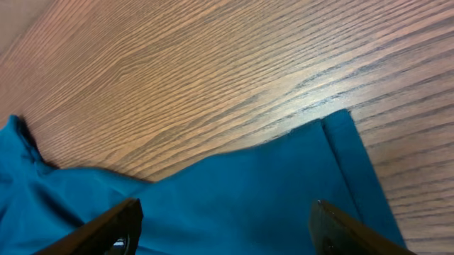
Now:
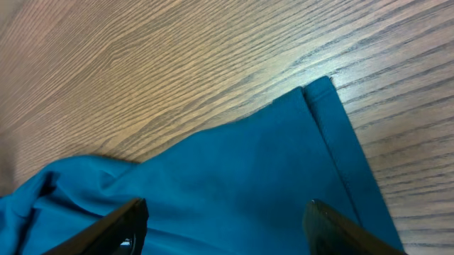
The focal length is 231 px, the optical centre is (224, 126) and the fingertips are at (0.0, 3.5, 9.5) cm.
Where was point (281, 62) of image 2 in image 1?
[285, 84]
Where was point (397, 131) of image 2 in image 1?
[396, 155]
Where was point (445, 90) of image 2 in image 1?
[441, 117]
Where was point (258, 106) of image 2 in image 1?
[261, 126]
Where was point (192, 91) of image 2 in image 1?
[198, 109]
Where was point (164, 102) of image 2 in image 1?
[170, 118]
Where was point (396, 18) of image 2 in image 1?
[394, 47]
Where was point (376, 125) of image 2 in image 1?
[376, 149]
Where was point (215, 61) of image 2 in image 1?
[221, 80]
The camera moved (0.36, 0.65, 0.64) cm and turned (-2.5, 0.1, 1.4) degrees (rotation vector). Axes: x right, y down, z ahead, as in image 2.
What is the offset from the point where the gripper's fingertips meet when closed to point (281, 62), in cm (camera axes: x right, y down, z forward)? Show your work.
In image 1: (285, 84)
Lens distortion: small
Corrected for the turn = (285, 84) rotated by (2.5, -0.1, -1.4) degrees = (284, 72)
Shift in y = 72 - 62 = 10 px
Pixels from centre = 72 - 126 = -54 px
Depth = (focal length * move down - pixels from centre * move ahead) / shift = (231 * 0.65 - (-54) * 0.64) / 10 = (150.15 - (-34.56)) / 10 = 184.71 / 10 = 18.5 cm
Right of the camera = (x - centre x) * depth / focal length = (281 - 224) * 18.5 / 231 = 4.6 cm
Down from the camera = (y - centre y) * depth / focal length = (62 - 126) * 18.5 / 231 = -5.1 cm
From the fingertips = (right, down, depth) - fingertips = (4.6, -5.1, 18.5) - (0.0, 3.5, 9.5) = (4.6, -8.6, 9.0) cm
Would the fingertips close on that exact spot? no
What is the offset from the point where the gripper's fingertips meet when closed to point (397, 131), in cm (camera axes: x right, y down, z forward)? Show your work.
In image 1: (396, 155)
Lens distortion: small
Corrected for the turn = (396, 155) rotated by (2.5, -0.1, -1.4) degrees = (395, 141)
Shift in y = 141 - 131 = 10 px
Pixels from centre = 141 - 126 = 15 px
Depth = (focal length * move down - pixels from centre * move ahead) / shift = (231 * 0.65 - 15 * 0.64) / 10 = (150.15 - 9.6) / 10 = 140.55 / 10 = 14.1 cm
Right of the camera = (x - centre x) * depth / focal length = (397 - 224) * 14.1 / 231 = 10.6 cm
Down from the camera = (y - centre y) * depth / focal length = (131 - 126) * 14.1 / 231 = 0.3 cm
From the fingertips = (right, down, depth) - fingertips = (10.6, 0.3, 14.1) - (0.0, 3.5, 9.5) = (10.6, -3.2, 4.6) cm
Would the fingertips close on that exact spot? no
